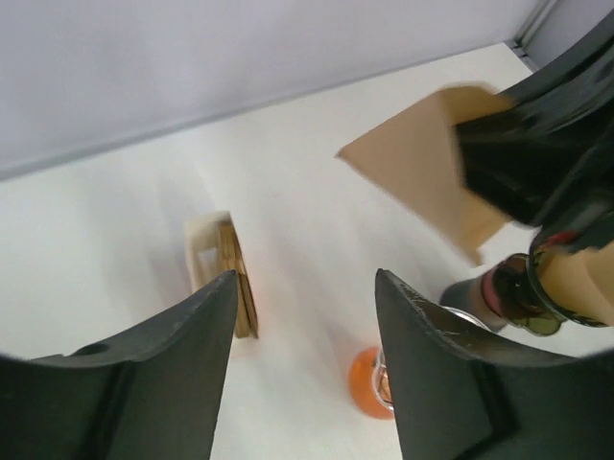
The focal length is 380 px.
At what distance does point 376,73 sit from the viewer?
2.473ft

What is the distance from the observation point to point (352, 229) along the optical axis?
59.2 cm

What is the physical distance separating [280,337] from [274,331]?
1.2cm

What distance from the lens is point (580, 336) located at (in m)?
0.560

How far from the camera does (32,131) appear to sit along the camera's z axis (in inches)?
20.99

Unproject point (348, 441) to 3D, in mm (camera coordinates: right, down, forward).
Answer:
(48, 260, 464)

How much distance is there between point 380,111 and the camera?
70.7 cm

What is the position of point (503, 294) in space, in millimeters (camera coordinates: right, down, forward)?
(221, 71, 426)

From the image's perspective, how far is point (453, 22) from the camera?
73.3 centimetres

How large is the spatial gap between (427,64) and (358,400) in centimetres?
67.0

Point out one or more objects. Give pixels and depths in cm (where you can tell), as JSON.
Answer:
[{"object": "wooden filter holder", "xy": [228, 247], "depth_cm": 43.6}, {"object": "glass dripper", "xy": [369, 384]}, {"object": "dark dripper", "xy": [518, 298], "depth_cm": 41.8}]

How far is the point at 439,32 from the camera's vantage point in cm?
73.9

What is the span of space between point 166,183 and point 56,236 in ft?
0.557

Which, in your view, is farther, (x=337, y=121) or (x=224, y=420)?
(x=337, y=121)

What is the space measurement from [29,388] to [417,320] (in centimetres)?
7.8

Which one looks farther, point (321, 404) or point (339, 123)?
point (339, 123)

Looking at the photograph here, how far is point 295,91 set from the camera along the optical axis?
0.698 meters

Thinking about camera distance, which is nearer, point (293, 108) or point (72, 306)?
point (72, 306)
